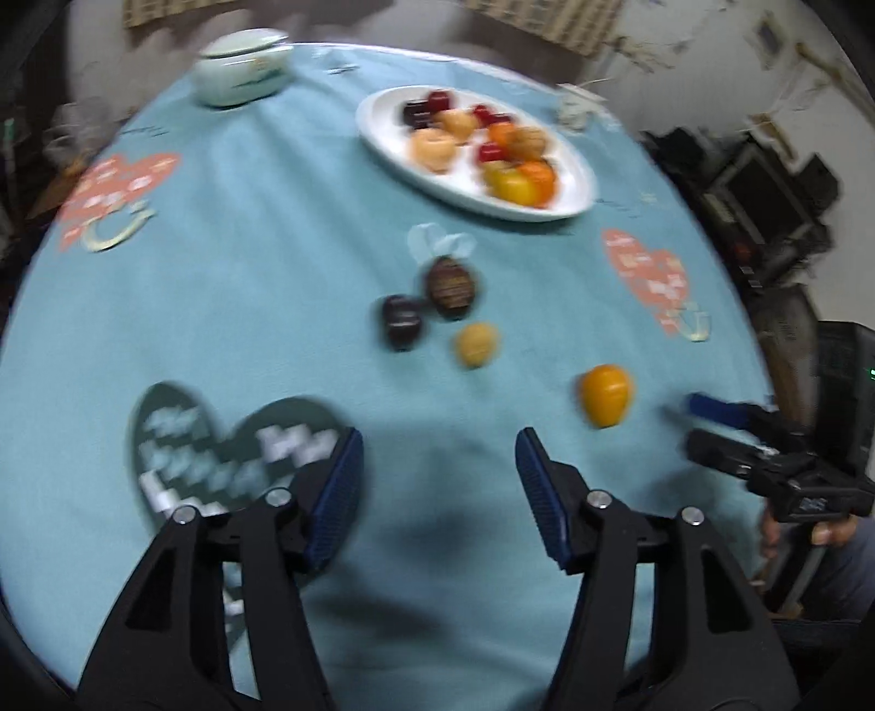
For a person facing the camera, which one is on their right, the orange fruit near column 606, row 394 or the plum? the plum
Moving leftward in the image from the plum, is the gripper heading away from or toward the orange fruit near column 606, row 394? away from
